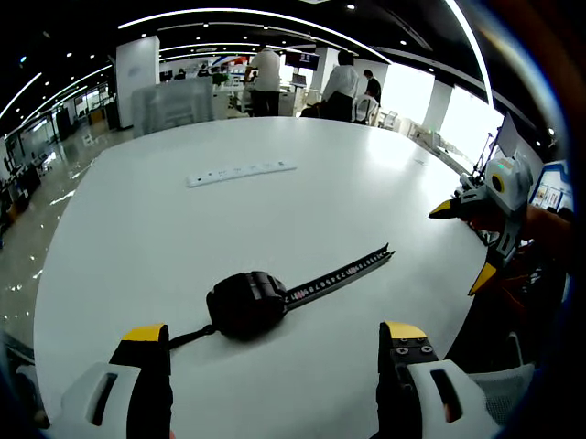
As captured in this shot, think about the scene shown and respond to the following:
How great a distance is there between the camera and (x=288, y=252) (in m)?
0.31

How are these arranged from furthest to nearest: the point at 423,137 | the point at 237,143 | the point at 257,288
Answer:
the point at 423,137 > the point at 237,143 > the point at 257,288

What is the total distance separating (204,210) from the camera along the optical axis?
354 mm

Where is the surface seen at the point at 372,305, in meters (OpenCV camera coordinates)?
(0.137, 0.112, 0.254)

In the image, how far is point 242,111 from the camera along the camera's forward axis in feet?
10.62

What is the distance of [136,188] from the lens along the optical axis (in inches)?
15.22

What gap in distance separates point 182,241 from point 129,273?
4.36 inches

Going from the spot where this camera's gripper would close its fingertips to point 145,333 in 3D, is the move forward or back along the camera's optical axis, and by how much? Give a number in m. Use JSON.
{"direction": "back", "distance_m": 0.049}

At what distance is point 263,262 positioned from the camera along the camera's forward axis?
0.949 feet

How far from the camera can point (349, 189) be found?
46.7 centimetres

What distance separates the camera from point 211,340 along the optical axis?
0.20m

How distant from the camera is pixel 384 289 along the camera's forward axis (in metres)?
0.28

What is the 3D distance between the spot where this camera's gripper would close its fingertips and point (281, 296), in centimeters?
8.4

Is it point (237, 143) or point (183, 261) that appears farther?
point (237, 143)

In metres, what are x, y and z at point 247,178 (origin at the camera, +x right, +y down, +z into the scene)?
(-0.080, -0.126, 0.445)

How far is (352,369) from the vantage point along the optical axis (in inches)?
7.44

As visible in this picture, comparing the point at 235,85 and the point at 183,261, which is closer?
the point at 183,261

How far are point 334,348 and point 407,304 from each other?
154 millimetres

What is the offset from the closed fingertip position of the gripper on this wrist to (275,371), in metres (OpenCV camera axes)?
(-0.011, 0.106, 0.069)

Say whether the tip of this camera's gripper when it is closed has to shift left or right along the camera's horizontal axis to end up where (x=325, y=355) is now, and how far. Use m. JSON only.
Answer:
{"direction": "right", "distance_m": 0.052}

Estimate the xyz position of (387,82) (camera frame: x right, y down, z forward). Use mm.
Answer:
(2649, -3708, 3197)

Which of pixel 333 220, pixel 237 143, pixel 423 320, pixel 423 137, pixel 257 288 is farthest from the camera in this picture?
pixel 423 137

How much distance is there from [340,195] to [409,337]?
1.316ft

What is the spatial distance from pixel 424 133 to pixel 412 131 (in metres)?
0.39

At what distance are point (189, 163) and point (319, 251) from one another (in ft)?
1.40

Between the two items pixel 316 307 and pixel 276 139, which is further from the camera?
pixel 276 139

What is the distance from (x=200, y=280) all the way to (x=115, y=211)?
298mm
